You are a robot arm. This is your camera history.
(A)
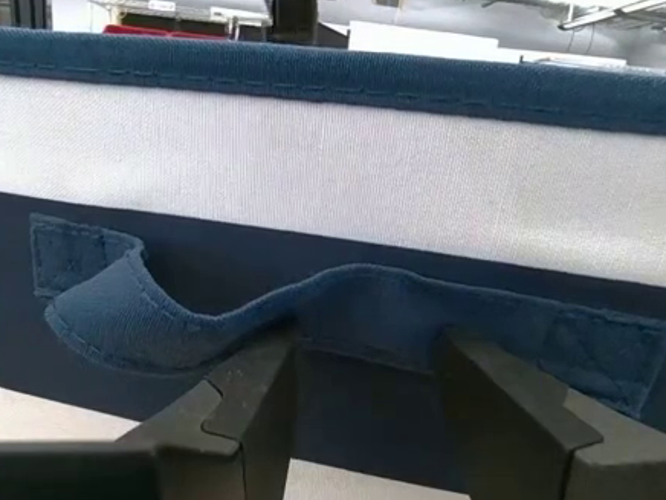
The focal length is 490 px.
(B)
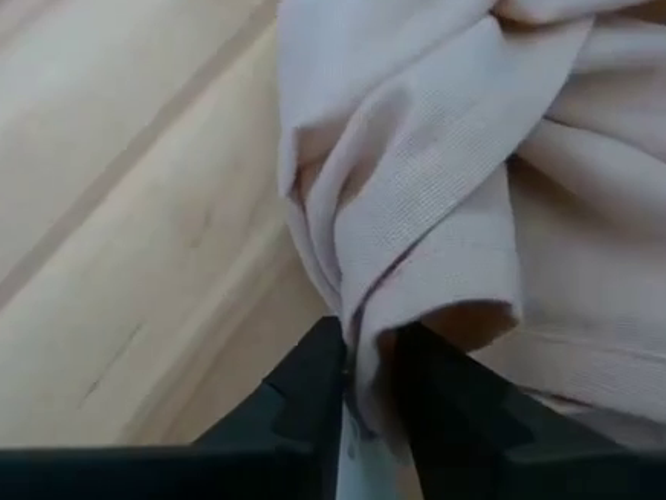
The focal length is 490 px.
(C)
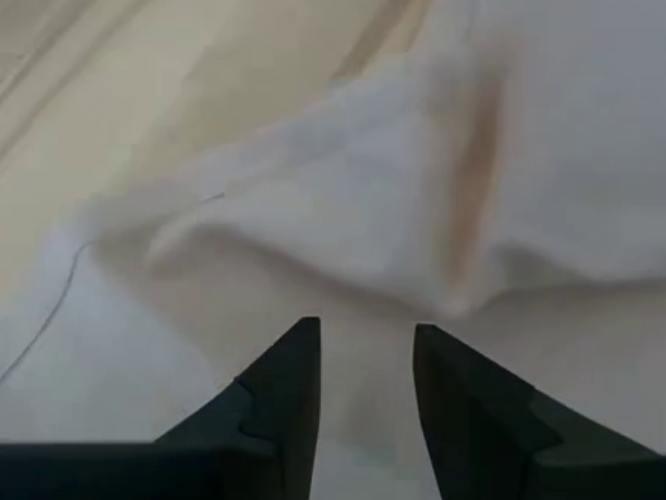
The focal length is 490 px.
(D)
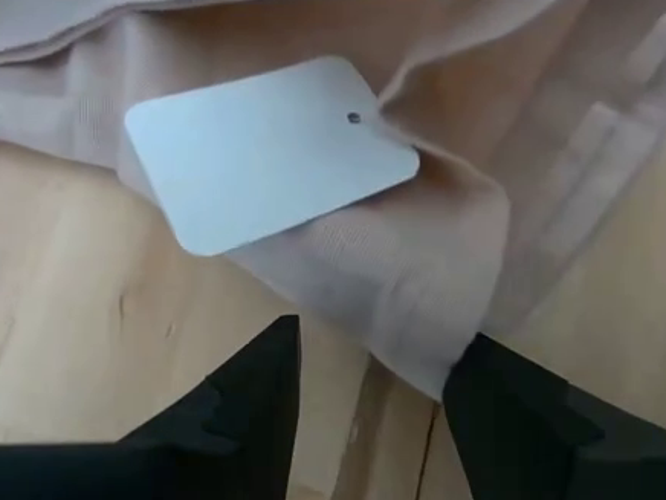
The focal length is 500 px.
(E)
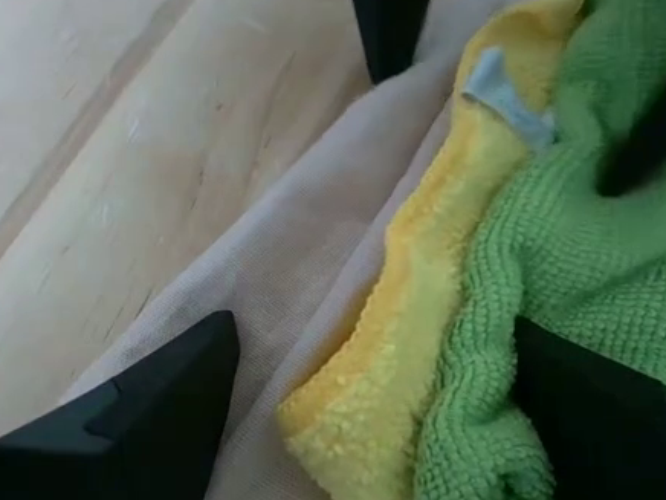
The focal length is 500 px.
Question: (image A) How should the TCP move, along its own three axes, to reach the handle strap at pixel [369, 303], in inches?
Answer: left 0.0 inches, up 0.4 inches and back 0.1 inches

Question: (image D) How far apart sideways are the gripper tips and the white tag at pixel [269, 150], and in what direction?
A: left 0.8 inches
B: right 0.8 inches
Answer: A

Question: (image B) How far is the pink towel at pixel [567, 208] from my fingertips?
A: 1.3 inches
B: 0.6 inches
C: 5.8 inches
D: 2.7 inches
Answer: D

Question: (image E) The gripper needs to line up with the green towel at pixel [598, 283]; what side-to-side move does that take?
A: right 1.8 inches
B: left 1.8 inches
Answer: A

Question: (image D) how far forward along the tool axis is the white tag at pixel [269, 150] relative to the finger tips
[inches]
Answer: 0.2 inches

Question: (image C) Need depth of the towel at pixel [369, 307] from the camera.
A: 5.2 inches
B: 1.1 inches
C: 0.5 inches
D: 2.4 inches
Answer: A

